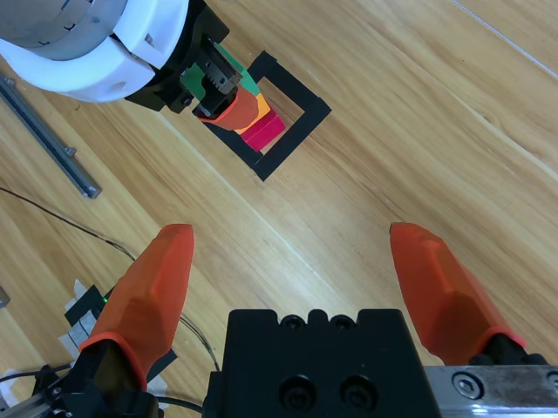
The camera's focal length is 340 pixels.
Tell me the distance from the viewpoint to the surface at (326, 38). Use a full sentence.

From where the picture was taken, the surface at (326, 38) is about 0.355 m away.

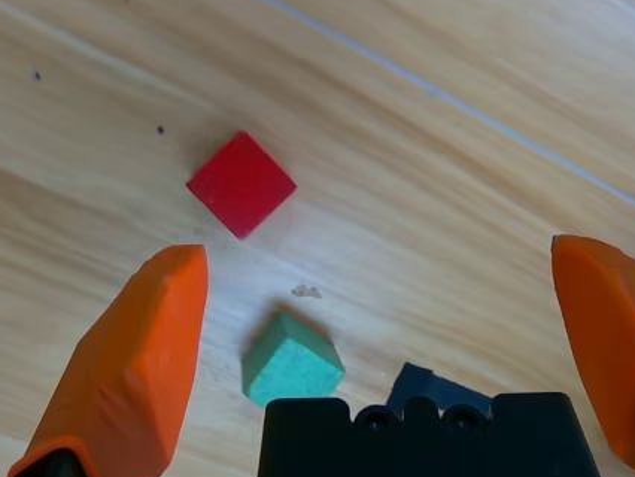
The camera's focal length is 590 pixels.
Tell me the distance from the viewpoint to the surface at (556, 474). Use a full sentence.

From where the picture was taken, the surface at (556, 474) is about 0.069 m away.

